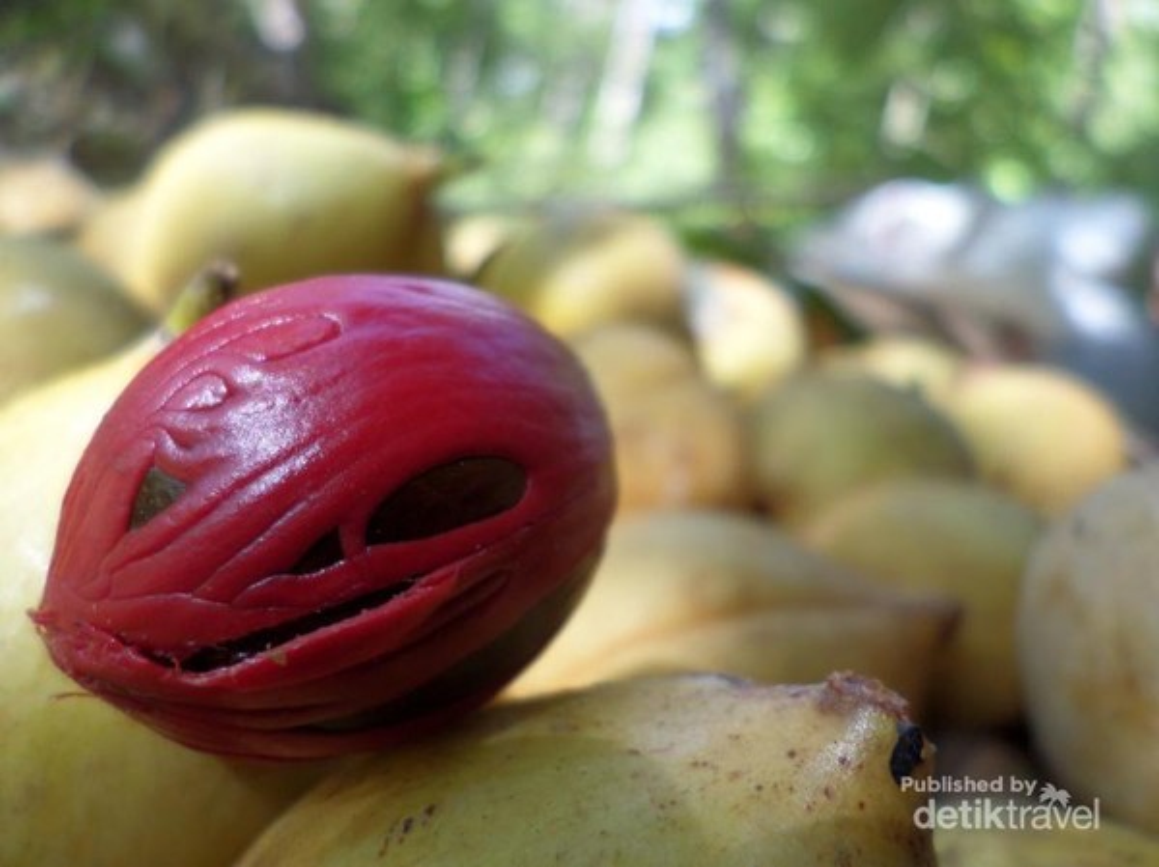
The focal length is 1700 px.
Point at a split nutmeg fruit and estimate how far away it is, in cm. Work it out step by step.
Pixel: (329, 520)
Opposite edges: (51, 647), (595, 398)
Span in the image = sqrt((595 - 51)**2 + (647 - 398)**2) = 598 px
True span ~ 2.9 cm
Distance from the camera = focal length * true span / span in the image = 1700 * 2.9 / 598 = 8.2 cm
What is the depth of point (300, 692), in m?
0.082
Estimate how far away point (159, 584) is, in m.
0.080
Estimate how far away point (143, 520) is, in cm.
8.2
